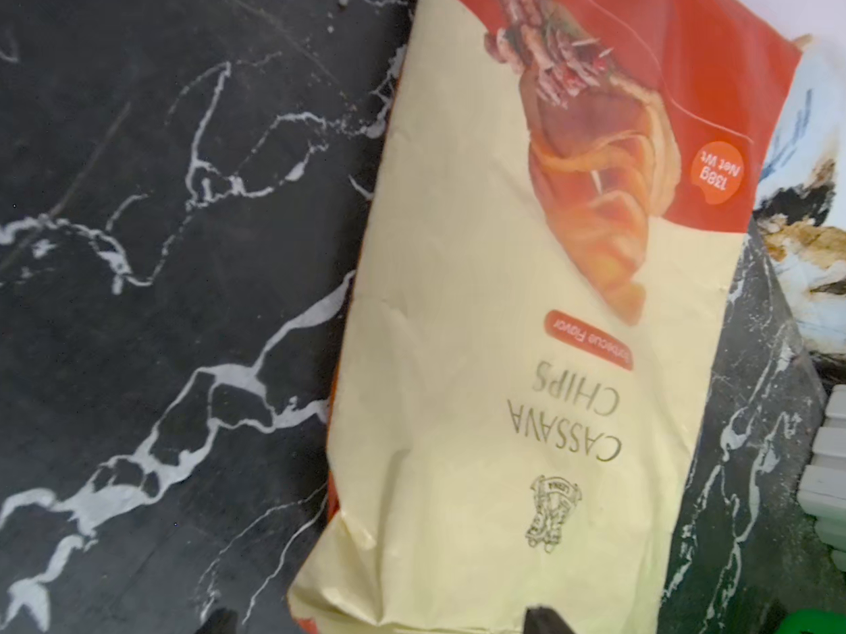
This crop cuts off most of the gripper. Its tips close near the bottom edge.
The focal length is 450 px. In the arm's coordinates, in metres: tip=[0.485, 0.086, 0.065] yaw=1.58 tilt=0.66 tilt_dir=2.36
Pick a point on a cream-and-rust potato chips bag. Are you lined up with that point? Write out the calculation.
Cream-and-rust potato chips bag: at (588, 112)
Spot straight below the gripper: (326, 566)
Gap right in the picture ≈ 0.114 m
Gap up in the picture ≈ 0.147 m
Picture right, in the arm's axes = (cos(yaw), sin(yaw)) = (cos(1.58), sin(1.58)) = (-0.009, 1.000)
Picture up, in the arm's axes = (-sin(yaw), cos(yaw)) = (-1.000, -0.009)
Move = gap right × picture right + gap up × picture up = 0.114 × (-0.009, 1.000) + 0.147 × (-1.000, -0.009) = (-0.148, 0.113) m
Target = tip + move = (0.485, 0.086) + (-0.148, 0.113) = (0.337, 0.199) m
Distance to move = √((-0.148)² + 0.113²) = 0.186 m
Lined up (within 0.02 m)? 0.186 ≥ 0.02, so no
